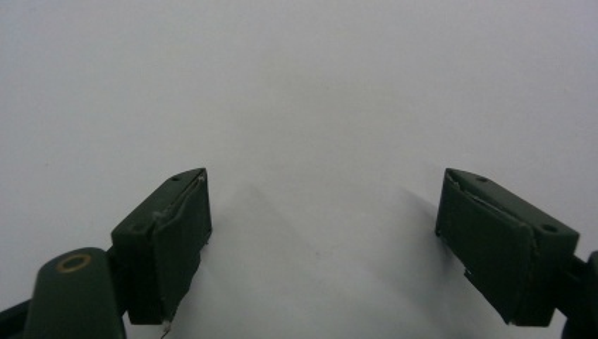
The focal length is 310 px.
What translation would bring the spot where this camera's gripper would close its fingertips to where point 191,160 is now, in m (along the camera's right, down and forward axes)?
(-0.050, -0.010, 0.006)

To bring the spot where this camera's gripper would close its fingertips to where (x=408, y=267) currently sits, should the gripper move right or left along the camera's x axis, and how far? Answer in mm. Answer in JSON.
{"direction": "right", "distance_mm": 27}

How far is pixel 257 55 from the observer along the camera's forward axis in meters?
0.145

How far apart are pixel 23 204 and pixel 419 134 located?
5.95 inches

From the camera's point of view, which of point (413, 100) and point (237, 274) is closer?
point (237, 274)

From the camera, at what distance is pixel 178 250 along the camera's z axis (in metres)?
0.067

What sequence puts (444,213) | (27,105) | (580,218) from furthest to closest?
1. (27,105)
2. (580,218)
3. (444,213)

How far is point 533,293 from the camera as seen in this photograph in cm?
6.2

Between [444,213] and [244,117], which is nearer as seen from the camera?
[444,213]

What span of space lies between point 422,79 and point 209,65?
0.097m

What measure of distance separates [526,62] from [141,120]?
17.6 centimetres

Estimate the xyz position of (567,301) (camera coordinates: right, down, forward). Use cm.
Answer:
(5.2, 2.6, 5.9)

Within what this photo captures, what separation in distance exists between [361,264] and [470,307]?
36mm

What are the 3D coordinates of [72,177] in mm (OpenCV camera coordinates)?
(-85, 3, 115)

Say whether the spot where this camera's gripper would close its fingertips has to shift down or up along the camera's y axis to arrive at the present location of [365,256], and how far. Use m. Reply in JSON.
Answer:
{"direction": "down", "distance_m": 0.022}

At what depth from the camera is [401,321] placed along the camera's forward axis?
0.310 feet

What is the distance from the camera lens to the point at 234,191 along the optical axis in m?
0.112

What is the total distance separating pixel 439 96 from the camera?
13.3 cm

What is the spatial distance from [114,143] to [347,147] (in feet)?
0.305

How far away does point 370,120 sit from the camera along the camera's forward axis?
12.7 centimetres

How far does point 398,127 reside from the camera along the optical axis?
12.5cm

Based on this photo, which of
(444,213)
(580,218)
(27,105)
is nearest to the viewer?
(444,213)

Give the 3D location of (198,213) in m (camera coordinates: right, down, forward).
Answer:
(-0.026, 0.012, 0.079)

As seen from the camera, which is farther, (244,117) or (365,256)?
(244,117)

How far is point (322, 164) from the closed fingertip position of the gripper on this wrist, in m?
0.010

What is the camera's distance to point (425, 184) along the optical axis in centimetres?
11.4
